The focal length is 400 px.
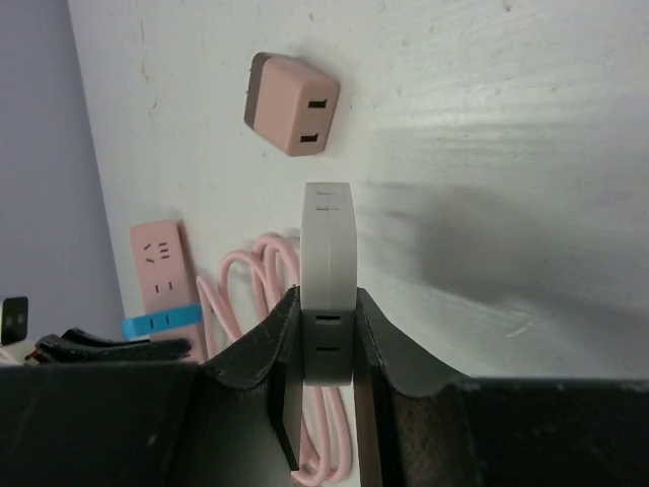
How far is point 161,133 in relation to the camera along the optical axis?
39.9 cm

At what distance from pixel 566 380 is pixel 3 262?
0.78 metres

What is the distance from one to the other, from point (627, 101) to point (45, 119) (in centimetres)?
75.1

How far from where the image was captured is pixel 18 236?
617 mm

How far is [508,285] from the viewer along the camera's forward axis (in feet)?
0.50

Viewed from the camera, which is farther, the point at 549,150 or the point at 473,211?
the point at 473,211

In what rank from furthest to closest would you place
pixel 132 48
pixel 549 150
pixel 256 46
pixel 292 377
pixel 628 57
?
pixel 132 48, pixel 256 46, pixel 549 150, pixel 628 57, pixel 292 377

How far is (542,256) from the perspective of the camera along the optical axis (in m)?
0.14

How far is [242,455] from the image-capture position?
3.9cm

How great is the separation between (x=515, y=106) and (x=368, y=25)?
8.1 centimetres

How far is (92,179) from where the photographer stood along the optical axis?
66.9 centimetres

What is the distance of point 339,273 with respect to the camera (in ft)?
0.38

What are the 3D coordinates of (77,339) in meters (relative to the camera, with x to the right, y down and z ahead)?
(-0.250, 0.088, 0.387)

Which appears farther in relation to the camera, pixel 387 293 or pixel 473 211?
pixel 387 293

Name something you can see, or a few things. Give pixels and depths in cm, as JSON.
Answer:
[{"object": "pink cube adapter", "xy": [292, 105], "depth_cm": 19.2}, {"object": "white adapter", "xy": [329, 244], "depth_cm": 11.5}]

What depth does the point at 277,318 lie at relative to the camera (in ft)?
0.36

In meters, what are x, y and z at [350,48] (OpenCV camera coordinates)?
(0.008, -0.096, 0.189)

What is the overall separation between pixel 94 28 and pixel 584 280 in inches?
24.55
